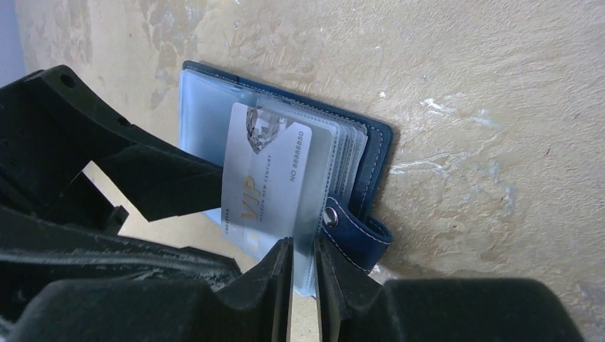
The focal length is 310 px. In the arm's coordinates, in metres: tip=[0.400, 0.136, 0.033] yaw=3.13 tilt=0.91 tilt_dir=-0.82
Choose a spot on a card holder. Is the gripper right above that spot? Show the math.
Card holder: pixel (359, 235)
Going straight down, the gripper lands at: (311, 227)
Error right in the picture ≈ 0.026 m
Error up in the picture ≈ 0.002 m
Picture right, in the arm's axes = (cos(yaw), sin(yaw)) = (cos(3.13), sin(3.13)) = (-1.000, 0.012)
Picture up, in the arm's axes = (-sin(yaw), cos(yaw)) = (-0.012, -1.000)
Move = error right · picture right + error up · picture up = 0.026 · (-1.000, 0.012) + 0.002 · (-0.012, -1.000) = (-0.026, -0.002) m
Goal = tip + move = (0.400, 0.136) + (-0.026, -0.002) = (0.374, 0.134) m
Distance to move = √((-0.026)² + (-0.002)²) = 0.026 m
Lined up (within 0.02 m)? 0.026 ≥ 0.02, so no
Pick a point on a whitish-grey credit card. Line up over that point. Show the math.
Whitish-grey credit card: pixel (267, 139)
Going straight down, the gripper lands at: (311, 227)
Error right in the picture ≈ -0.023 m
Error up in the picture ≈ 0.042 m
Picture right, in the arm's axes = (cos(yaw), sin(yaw)) = (cos(3.13), sin(3.13)) = (-1.000, 0.012)
Picture up, in the arm's axes = (-sin(yaw), cos(yaw)) = (-0.012, -1.000)
Move = error right · picture right + error up · picture up = -0.023 · (-1.000, 0.012) + 0.042 · (-0.012, -1.000) = (0.022, -0.042) m
Goal = tip + move = (0.400, 0.136) + (0.022, -0.042) = (0.422, 0.094) m
Distance to move = √(0.022² + (-0.042)²) = 0.047 m
Lined up to begin with (within 0.02 m)? 0.047 ≥ 0.02, so no
